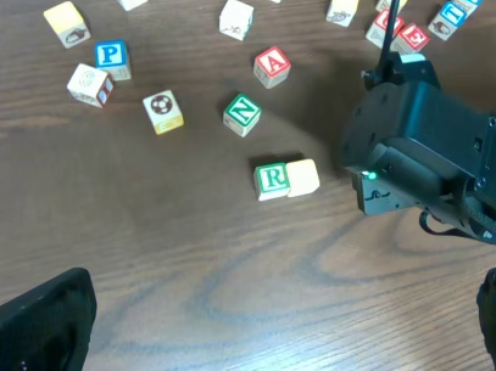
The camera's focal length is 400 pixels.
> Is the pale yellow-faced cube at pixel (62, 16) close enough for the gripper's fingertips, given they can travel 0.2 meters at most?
No.
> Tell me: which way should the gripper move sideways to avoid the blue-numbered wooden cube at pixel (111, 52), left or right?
right
